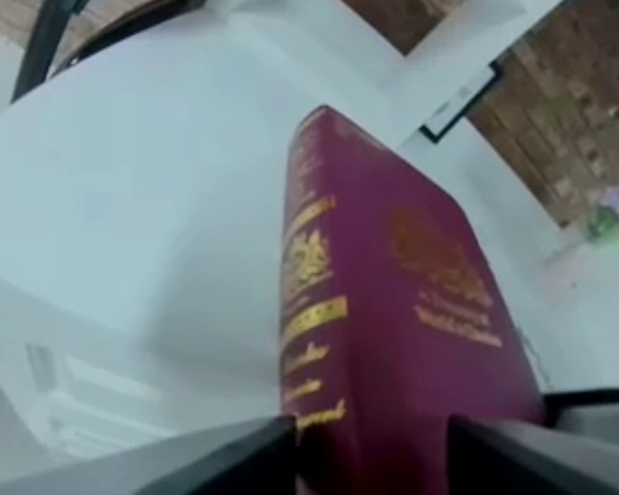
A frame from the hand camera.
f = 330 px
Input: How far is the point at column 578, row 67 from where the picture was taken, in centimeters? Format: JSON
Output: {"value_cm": 55}
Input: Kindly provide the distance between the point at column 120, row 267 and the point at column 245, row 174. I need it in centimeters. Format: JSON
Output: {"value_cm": 11}
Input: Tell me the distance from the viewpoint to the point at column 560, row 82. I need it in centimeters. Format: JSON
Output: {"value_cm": 59}
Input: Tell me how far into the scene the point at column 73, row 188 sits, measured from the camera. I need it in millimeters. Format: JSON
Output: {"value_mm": 138}
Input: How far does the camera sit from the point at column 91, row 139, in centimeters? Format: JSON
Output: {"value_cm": 16}
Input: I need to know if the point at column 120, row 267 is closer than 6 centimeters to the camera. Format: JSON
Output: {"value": false}
